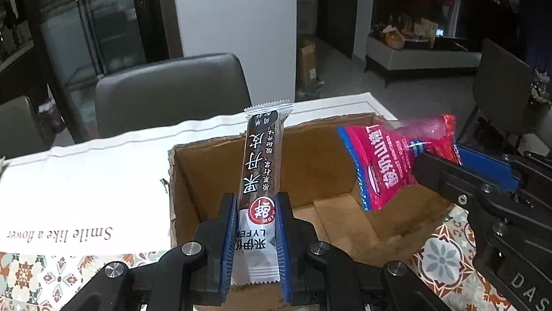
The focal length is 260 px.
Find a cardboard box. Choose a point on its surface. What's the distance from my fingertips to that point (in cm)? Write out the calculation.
Where the fingertips would meet: at (254, 202), depth ≈ 13.1 cm
Cardboard box: at (307, 77), depth ≈ 144.7 cm
Ahead = object depth − fingertip depth = 144.7 − 13.1 = 131.6 cm
Right of the fingertips ≈ 30.7 cm
Down from the fingertips ≈ -37.6 cm
Straight-line distance = √(ahead² + right² + down²) = √(131.6² + 30.7² + (-37.6)²) = 140.3 cm
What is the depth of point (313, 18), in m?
3.17
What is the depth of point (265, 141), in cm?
13.9
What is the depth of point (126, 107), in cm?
53.4
